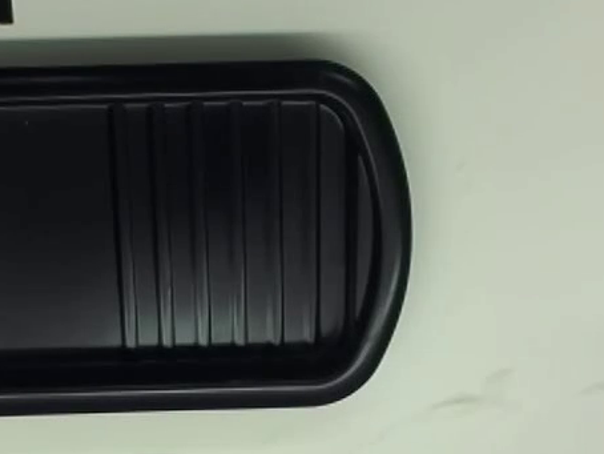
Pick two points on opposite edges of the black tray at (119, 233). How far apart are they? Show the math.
Actual span ~ 15.0 cm
Opposite edges: (112, 69), (120, 409)
Apparent span = sqrt((120 - 112)**2 + (409 - 69)**2) = 340 px
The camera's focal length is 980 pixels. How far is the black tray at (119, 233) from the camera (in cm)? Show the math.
Distance from the camera = focal length * actual span / apparent span = 980 * 15.0 / 340 = 43.2 cm
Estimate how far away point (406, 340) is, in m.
0.467
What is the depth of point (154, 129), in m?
0.427
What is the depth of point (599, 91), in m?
0.433
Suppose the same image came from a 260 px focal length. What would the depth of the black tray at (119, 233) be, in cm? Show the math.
Distance from the camera = focal length * actual span / apparent span = 260 * 15.0 / 340 = 11.5 cm
